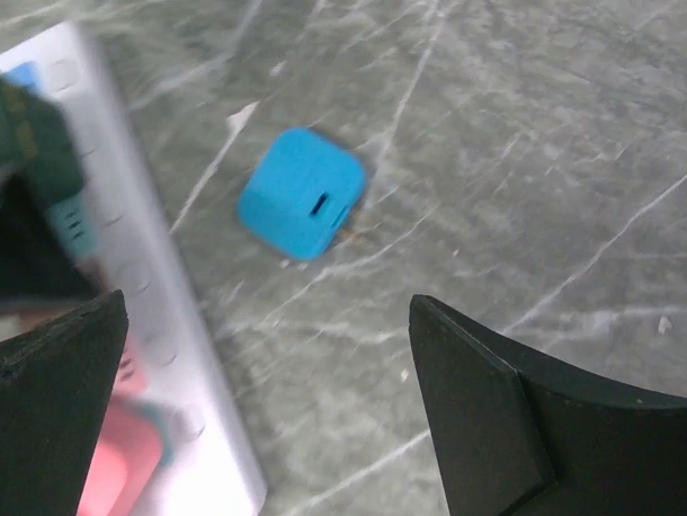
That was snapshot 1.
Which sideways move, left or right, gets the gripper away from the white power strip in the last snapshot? Right.
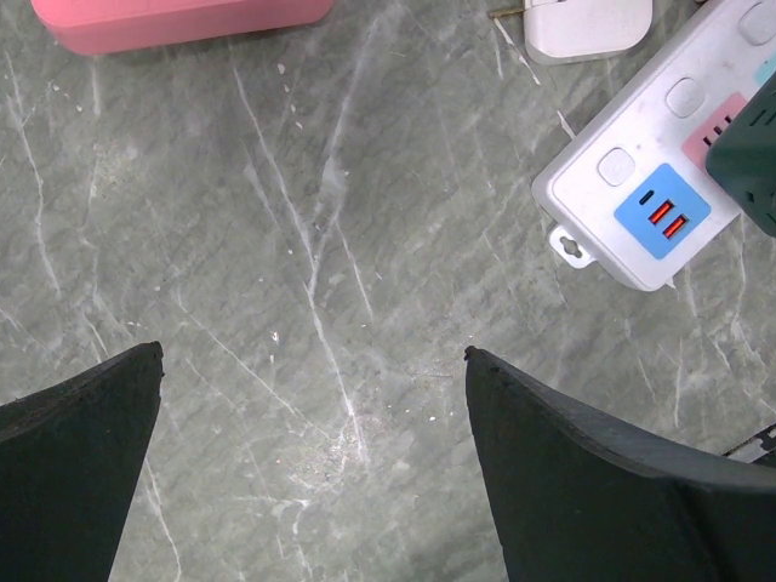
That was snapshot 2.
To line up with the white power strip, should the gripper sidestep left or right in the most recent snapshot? Right.
